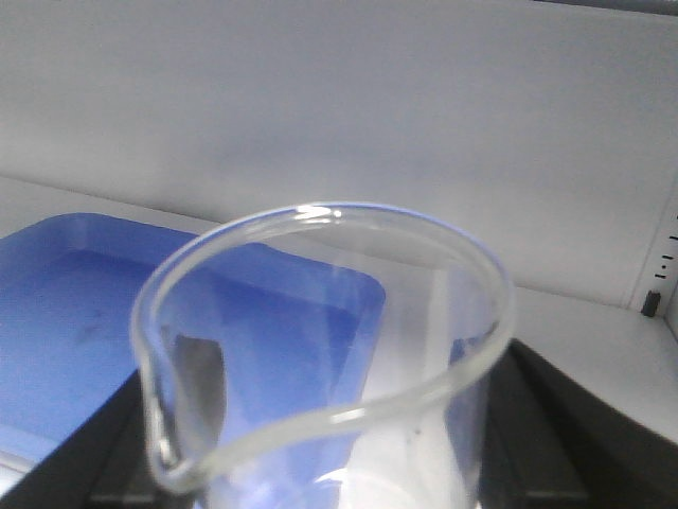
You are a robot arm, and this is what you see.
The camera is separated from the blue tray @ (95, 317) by 40.7 centimetres.
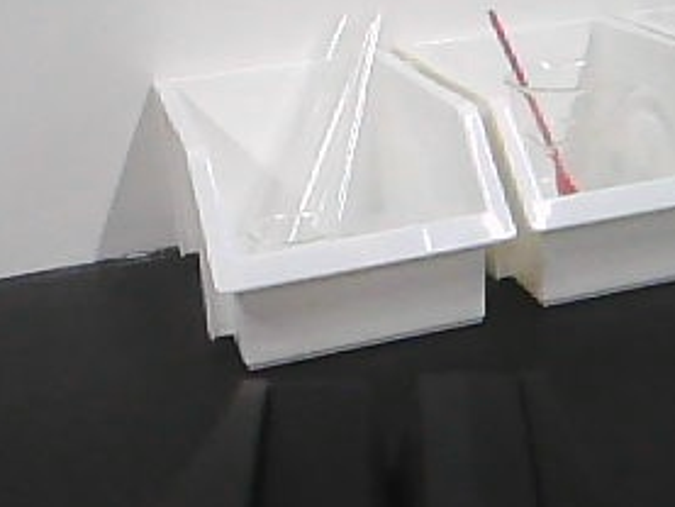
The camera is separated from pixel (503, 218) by 60.0 centimetres.
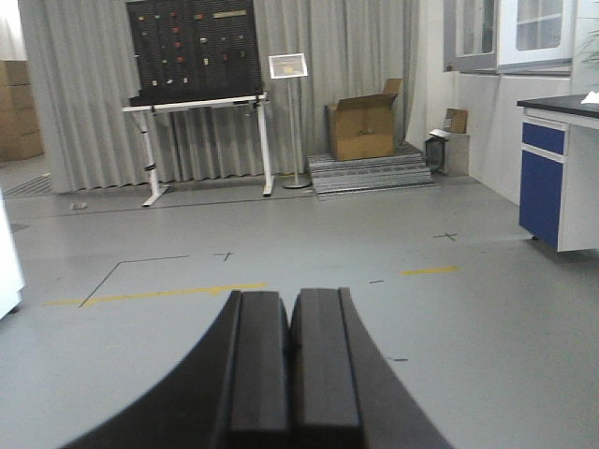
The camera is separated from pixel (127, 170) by 458.6 centimetres.
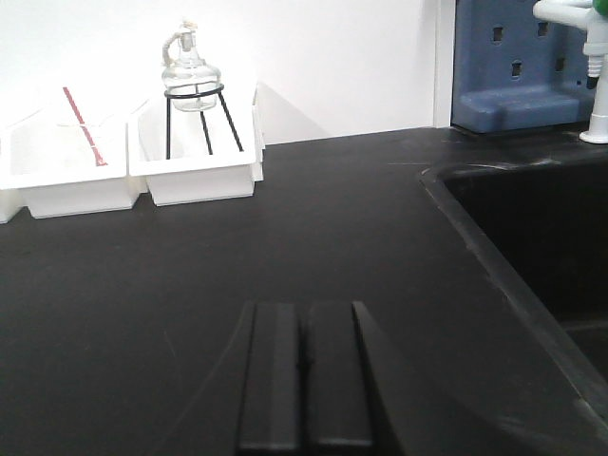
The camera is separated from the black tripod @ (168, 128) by 61.8 centimetres.
